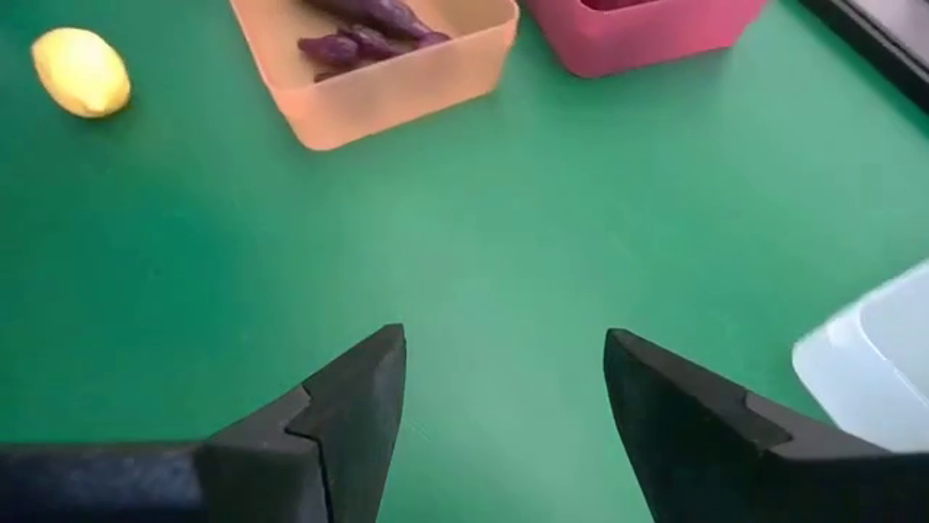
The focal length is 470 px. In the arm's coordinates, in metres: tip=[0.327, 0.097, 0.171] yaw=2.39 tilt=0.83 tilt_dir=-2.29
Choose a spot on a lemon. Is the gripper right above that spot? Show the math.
Lemon: pixel (79, 64)
Going straight down, the gripper lands at: (497, 439)
Gap right in the picture ≈ -0.294 m
Gap up in the picture ≈ 0.246 m
Picture right, in the arm's axes = (cos(yaw), sin(yaw)) = (cos(2.39), sin(2.39)) = (-0.731, 0.683)
Picture up, in the arm's axes = (-sin(yaw), cos(yaw)) = (-0.683, -0.731)
Move = gap right * picture right + gap up * picture up = -0.294 * (-0.731, 0.683) + 0.246 * (-0.683, -0.731) = (0.047, -0.381) m
Target = tip + move = (0.327, 0.097) + (0.047, -0.381) = (0.374, -0.284) m
Length of the move = sqrt(0.047^2 + (-0.381)^2) = 0.384 m
Lined up (within 0.02 m)? 0.384 >= 0.02, so no
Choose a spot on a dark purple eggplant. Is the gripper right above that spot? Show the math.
Dark purple eggplant: pixel (330, 50)
Going straight down, the gripper lands at: (497, 439)
Gap right in the picture ≈ -0.129 m
Gap up in the picture ≈ 0.298 m
Picture right, in the arm's axes = (cos(yaw), sin(yaw)) = (cos(2.39), sin(2.39)) = (-0.731, 0.683)
Picture up, in the arm's axes = (-sin(yaw), cos(yaw)) = (-0.683, -0.731)
Move = gap right * picture right + gap up * picture up = -0.129 * (-0.731, 0.683) + 0.298 * (-0.683, -0.731) = (-0.109, -0.306) m
Target = tip + move = (0.327, 0.097) + (-0.109, -0.306) = (0.218, -0.209) m
Length of the move = sqrt((-0.109)^2 + (-0.306)^2) = 0.325 m
Lined up (within 0.02 m)? 0.325 >= 0.02, so no
